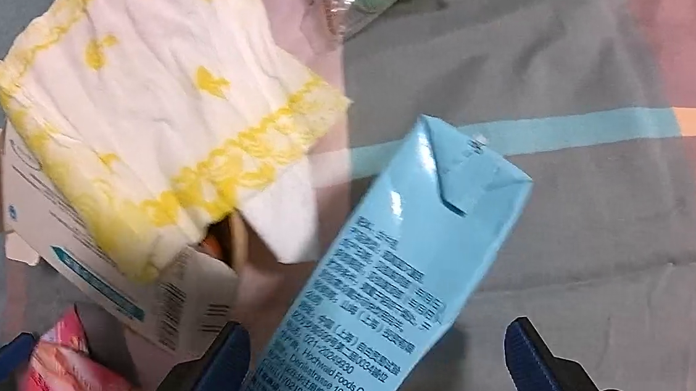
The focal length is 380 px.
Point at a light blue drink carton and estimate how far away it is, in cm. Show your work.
Pixel: (384, 298)
Opposite edges: (315, 270), (432, 347)
Apparent size = √((432 − 315)² + (347 − 270)²) = 140 px
Real size ≈ 3.8 cm
Distance from the camera = focal length × real size ÷ apparent size = 380 × 3.8 ÷ 140 = 10.3 cm
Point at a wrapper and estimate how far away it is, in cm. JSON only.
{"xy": [69, 370], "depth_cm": 14.8}
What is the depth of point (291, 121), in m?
0.14
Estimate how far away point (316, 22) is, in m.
0.18
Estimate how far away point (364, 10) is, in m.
0.17
